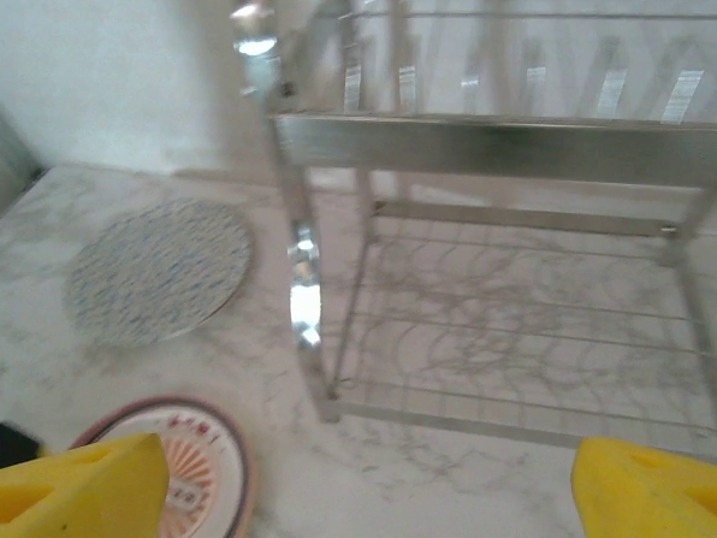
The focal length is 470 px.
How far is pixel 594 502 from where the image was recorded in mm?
84

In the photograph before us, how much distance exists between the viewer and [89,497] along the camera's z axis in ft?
0.230

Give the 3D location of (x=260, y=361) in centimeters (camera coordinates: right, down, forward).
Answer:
(-11.6, 11.0, 56.3)

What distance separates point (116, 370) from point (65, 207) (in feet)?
1.168

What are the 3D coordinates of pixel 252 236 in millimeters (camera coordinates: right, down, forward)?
(-155, -47, 695)

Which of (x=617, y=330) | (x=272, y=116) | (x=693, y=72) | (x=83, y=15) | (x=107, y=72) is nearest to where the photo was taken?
(x=272, y=116)

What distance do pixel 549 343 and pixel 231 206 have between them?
19.59 inches

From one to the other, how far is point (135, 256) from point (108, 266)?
3.7 centimetres

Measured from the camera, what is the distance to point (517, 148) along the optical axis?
223mm

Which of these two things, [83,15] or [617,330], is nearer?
[617,330]

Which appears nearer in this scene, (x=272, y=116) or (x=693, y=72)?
(x=272, y=116)

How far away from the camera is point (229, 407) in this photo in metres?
0.529

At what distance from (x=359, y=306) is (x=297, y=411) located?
5.95 inches

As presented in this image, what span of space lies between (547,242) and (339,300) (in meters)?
0.288

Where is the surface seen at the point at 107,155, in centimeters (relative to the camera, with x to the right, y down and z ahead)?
(-42.9, -19.4, 81.6)

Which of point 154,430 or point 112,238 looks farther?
point 112,238

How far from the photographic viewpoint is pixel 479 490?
0.448m

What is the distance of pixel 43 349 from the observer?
604 millimetres

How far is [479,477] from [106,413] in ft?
1.364

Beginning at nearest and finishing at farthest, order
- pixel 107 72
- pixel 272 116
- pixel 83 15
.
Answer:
pixel 272 116 < pixel 83 15 < pixel 107 72

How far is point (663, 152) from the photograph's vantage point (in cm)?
20.8

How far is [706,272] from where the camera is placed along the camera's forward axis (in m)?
0.572

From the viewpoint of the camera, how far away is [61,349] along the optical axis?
601 millimetres
